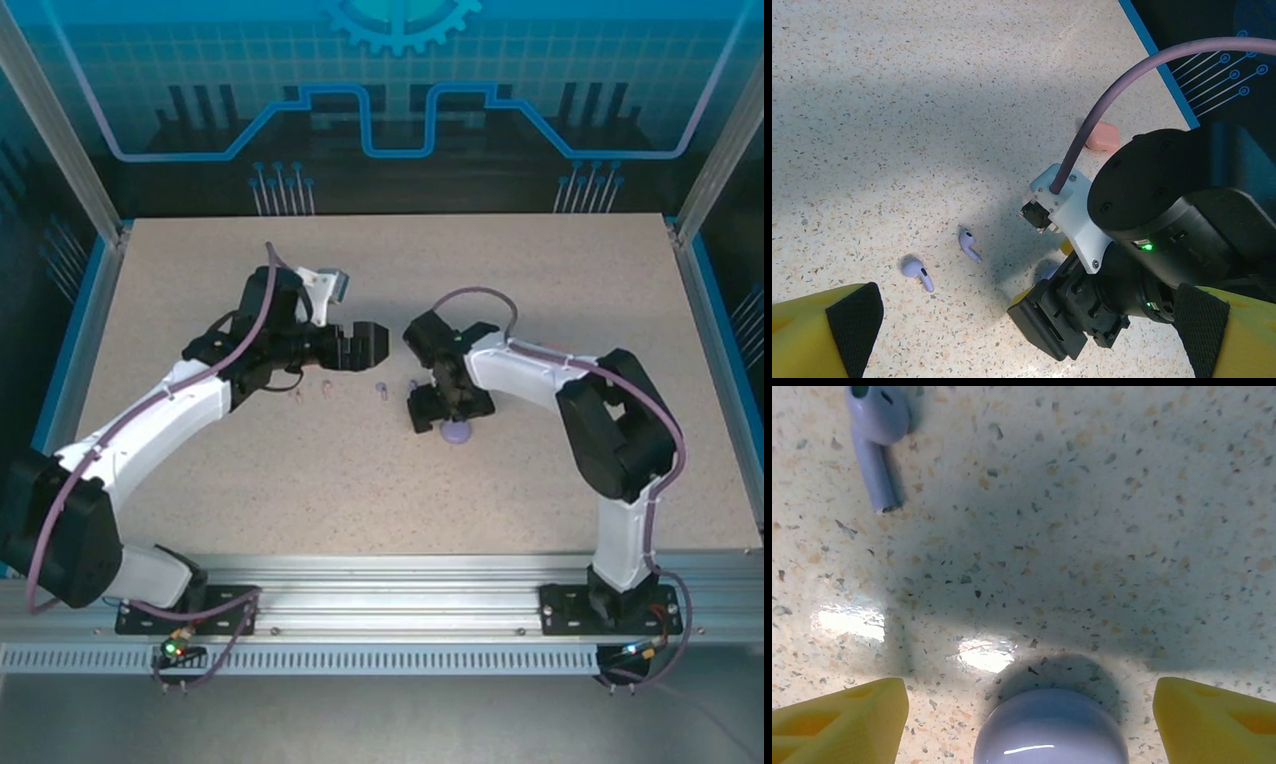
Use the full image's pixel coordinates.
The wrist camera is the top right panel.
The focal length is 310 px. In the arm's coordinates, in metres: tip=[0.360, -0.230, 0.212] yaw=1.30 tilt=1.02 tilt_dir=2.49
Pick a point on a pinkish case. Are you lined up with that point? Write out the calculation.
Pinkish case: at (1101, 136)
Spot straight below the gripper: (902, 318)
Offset right in the picture ≈ 0.218 m
Offset up in the picture ≈ 0.239 m
Picture right, in the arm's axes = (cos(yaw), sin(yaw)) = (cos(1.30), sin(1.30)) = (0.267, 0.964)
Picture up, in the arm's axes = (-sin(yaw), cos(yaw)) = (-0.964, 0.267)
Move = offset right · picture right + offset up · picture up = 0.218 · (0.267, 0.964) + 0.239 · (-0.964, 0.267) = (-0.172, 0.274) m
New position = tip + move = (0.360, -0.230) + (-0.172, 0.274) = (0.188, 0.044) m
Length of the move = √((-0.172)² + 0.274²) = 0.324 m
Lined up (within 0.02 m)? 0.324 ≥ 0.02, so no
